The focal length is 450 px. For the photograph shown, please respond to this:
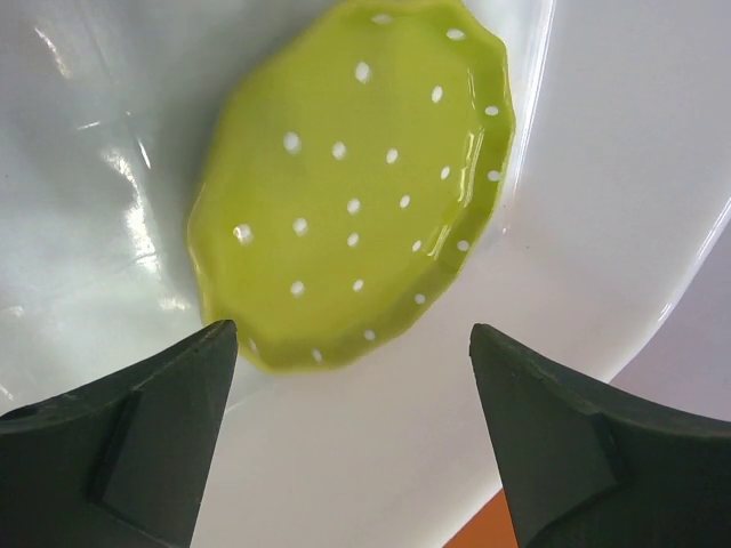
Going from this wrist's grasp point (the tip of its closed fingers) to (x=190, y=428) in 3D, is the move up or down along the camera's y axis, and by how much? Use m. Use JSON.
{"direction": "down", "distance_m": 0.019}

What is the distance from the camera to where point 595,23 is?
0.243 meters

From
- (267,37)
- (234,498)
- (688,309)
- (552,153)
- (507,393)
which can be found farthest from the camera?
(688,309)

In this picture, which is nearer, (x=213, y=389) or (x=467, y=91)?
(x=213, y=389)

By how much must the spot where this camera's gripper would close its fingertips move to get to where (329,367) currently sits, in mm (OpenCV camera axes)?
(-14, 33, 110)

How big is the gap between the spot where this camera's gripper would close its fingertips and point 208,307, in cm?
7.7

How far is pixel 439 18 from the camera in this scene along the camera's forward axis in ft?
0.651

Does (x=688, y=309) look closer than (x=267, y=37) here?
No

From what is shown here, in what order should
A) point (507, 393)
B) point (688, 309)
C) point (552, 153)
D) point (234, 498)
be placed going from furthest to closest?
point (688, 309) > point (552, 153) > point (234, 498) > point (507, 393)

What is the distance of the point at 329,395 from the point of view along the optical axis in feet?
0.894

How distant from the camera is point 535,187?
0.318 m

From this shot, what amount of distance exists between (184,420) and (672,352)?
0.409 metres

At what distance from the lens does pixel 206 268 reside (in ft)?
0.594

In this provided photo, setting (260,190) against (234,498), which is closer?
(260,190)

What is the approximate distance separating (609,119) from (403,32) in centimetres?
14.7

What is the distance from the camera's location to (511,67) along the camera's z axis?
0.259m

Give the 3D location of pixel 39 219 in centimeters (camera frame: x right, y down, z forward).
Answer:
(-10.8, -2.0, 15.1)

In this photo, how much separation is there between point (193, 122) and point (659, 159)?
0.249m

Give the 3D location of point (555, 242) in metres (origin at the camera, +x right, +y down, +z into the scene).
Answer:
(0.147, -0.026, 0.328)

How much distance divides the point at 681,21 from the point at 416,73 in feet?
0.443

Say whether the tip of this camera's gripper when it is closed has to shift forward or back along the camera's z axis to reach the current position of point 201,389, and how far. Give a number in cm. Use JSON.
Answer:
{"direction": "back", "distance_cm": 3.0}

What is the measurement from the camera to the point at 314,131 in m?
0.191

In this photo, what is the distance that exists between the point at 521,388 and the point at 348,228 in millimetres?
144

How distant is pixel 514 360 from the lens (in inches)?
4.29

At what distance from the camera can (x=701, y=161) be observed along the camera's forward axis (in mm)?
238

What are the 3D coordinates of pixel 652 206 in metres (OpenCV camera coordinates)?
(0.178, -0.043, 0.267)

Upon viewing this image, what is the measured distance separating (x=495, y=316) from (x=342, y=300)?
11.9 centimetres
